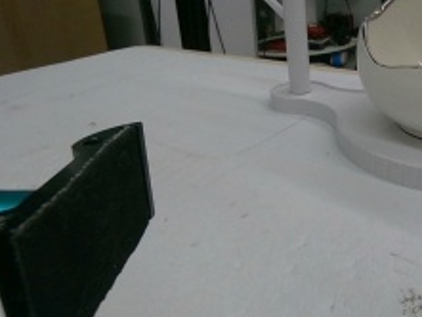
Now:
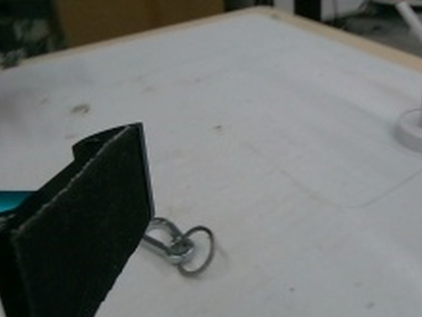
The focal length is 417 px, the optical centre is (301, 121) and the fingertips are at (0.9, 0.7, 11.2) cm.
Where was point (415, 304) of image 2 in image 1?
[287, 207]
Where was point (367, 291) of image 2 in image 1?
[241, 207]
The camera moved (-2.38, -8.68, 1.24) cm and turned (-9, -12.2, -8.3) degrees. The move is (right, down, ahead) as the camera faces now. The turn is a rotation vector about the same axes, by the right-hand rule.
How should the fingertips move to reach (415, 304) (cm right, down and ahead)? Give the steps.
Match in image 1: (287, 207)
Lens distortion: small
Without the rotation = (287, 207) rotated by (9, 12.2, 8.3) degrees = (368, 145)
Parallax in y = 145 - 304 = -159 px
Pixels from centre = 145 - 121 = 24 px
Depth = (focal length * move down - pixels from centre * move ahead) / parallax = (417 * (-8.68) - 24 * 1.24) / (-159) = (-3619.56 - 29.76) / (-159) = -3649.32 / (-159) = 23.0 cm
Right of the camera = (x - centre x) * depth / focal length = (415 - 301) * 23.0 / 417 = 6.3 cm
Down from the camera = (y - centre y) * depth / focal length = (304 - 121) * 23.0 / 417 = 10.1 cm
Offset = (right, down, depth) - fingertips = (6.3, 10.1, 23.0) - (0.9, 0.7, 11.2) = (5.4, 9.4, 11.8) cm
Between the fingers? no
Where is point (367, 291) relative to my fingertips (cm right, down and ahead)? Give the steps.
Match in image 1: (241, 207)
Lens distortion: small
Without the rotation = (241, 207) rotated by (9, 12.2, 8.3) degrees = (324, 137)
Parallax in y = 137 - 291 = -154 px
Pixels from centre = 137 - 121 = 16 px
Depth = (focal length * move down - pixels from centre * move ahead) / parallax = (417 * (-8.68) - 16 * 1.24) / (-154) = (-3619.56 - 19.84) / (-154) = -3639.4 / (-154) = 23.6 cm
Right of the camera = (x - centre x) * depth / focal length = (367 - 301) * 23.6 / 417 = 3.7 cm
Down from the camera = (y - centre y) * depth / focal length = (291 - 121) * 23.6 / 417 = 9.6 cm
Offset = (right, down, depth) - fingertips = (3.7, 9.6, 23.6) - (0.9, 0.7, 11.2) = (2.8, 8.9, 12.4) cm
Between the fingers? no
